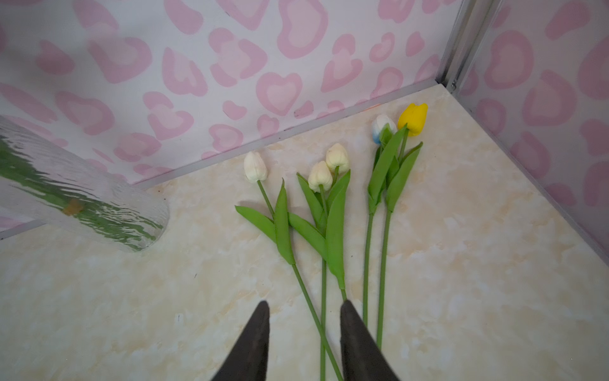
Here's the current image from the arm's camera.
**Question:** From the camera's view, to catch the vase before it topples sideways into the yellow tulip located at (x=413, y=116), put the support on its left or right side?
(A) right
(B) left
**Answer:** (A) right

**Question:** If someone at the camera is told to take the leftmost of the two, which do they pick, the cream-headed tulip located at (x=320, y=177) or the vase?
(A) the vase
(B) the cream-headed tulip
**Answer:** (A) the vase

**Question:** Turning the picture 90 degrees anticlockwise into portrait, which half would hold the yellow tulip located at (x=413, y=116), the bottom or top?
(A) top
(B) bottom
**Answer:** (A) top

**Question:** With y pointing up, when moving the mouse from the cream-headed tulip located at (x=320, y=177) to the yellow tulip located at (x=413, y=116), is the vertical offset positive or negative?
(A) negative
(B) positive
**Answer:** (B) positive

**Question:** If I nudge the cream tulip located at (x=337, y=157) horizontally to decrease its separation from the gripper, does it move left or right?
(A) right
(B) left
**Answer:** (B) left

